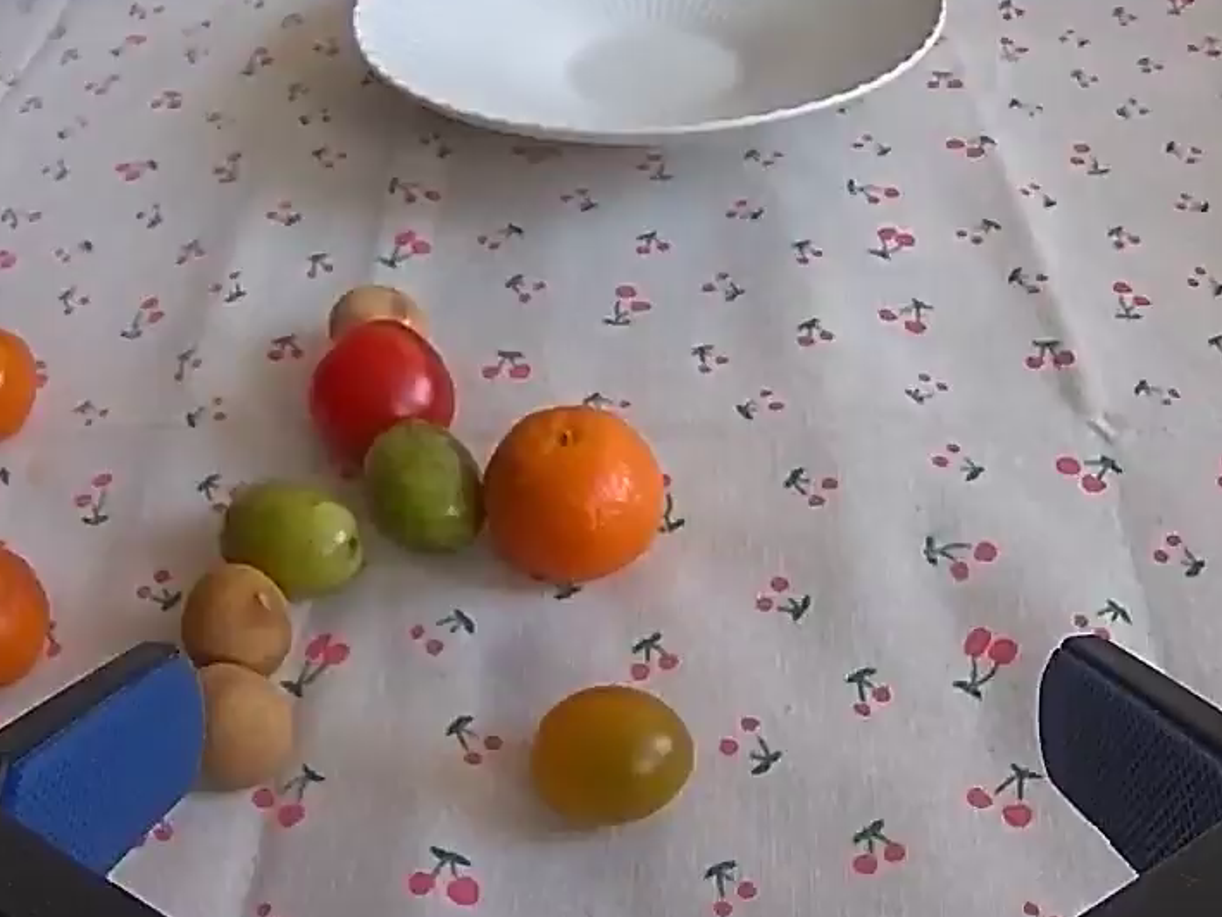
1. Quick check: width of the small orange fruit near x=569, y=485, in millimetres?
Something like 42 mm.
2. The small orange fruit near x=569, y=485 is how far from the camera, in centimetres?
About 28.8 cm.
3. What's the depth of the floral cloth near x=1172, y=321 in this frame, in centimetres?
Its depth is about 36.4 cm.
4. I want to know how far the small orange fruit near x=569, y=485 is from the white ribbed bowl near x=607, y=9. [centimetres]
Somewhere around 27.6 cm.
